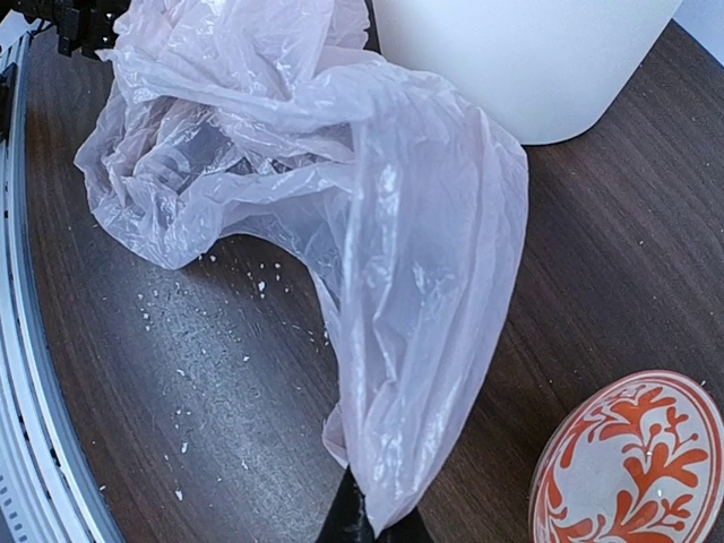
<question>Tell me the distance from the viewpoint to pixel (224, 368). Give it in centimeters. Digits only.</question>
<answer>21.1</answer>
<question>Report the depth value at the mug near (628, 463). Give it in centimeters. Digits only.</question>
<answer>15.9</answer>
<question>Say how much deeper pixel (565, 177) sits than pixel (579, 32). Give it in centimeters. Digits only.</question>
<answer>9.6</answer>
